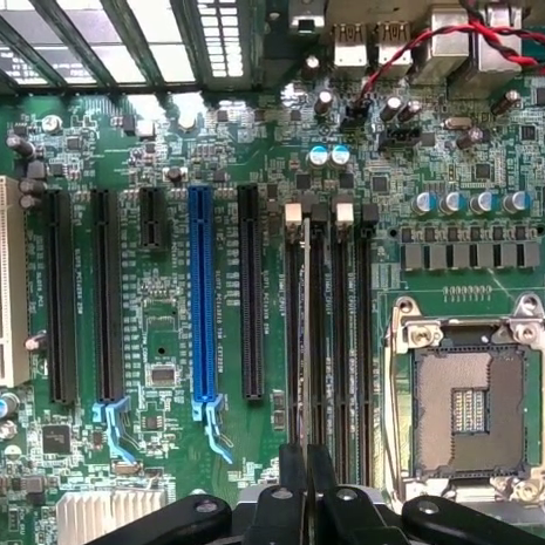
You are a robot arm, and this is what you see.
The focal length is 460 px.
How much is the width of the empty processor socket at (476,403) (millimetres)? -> 48
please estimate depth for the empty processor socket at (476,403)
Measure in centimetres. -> 20.5
